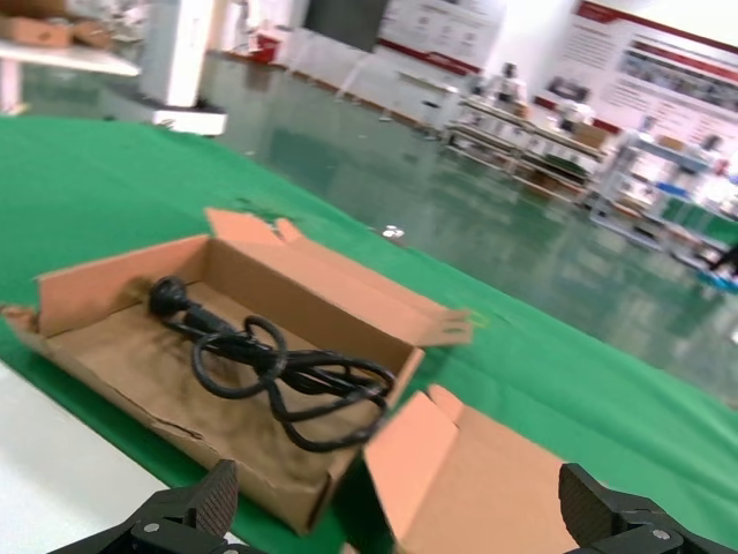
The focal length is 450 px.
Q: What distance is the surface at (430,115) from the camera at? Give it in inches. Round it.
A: 244
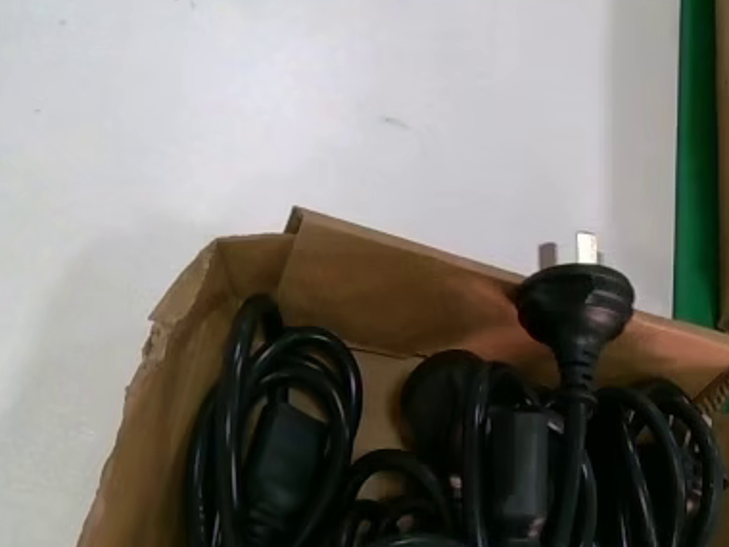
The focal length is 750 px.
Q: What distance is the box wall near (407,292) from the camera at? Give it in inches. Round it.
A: 10
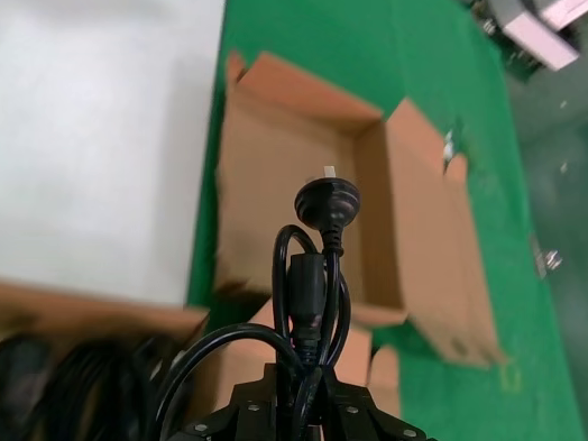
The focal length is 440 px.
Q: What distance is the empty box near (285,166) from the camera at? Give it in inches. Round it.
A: 19
